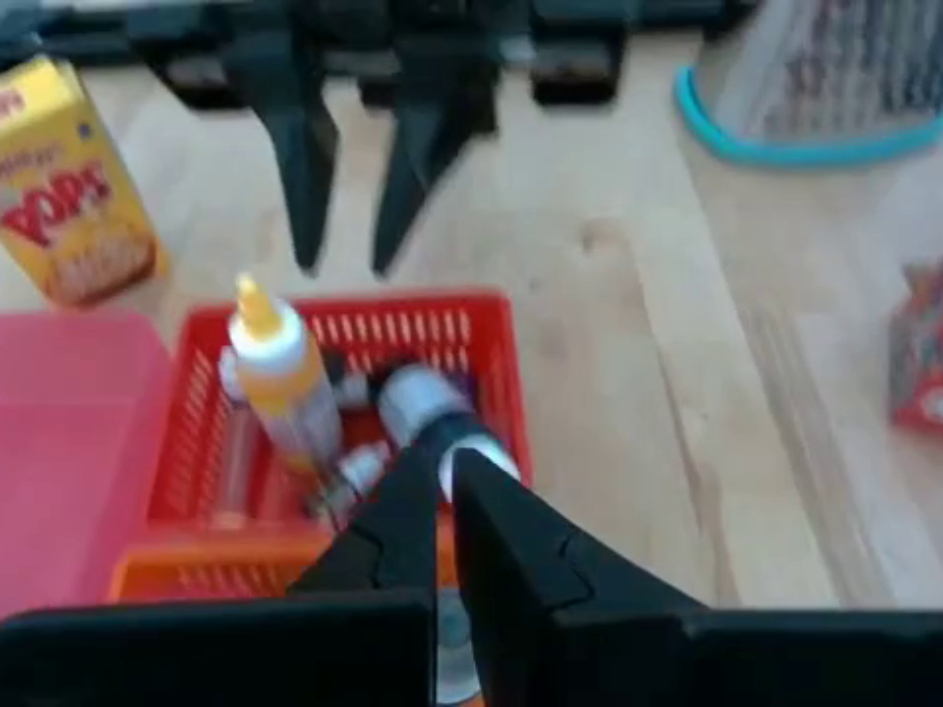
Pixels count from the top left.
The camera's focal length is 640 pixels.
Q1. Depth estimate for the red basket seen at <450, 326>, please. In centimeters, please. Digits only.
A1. 30.4

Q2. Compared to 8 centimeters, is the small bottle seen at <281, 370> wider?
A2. No

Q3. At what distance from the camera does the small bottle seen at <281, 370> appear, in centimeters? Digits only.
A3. 23.7

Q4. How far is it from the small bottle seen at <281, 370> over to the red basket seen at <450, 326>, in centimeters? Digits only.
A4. 9.8

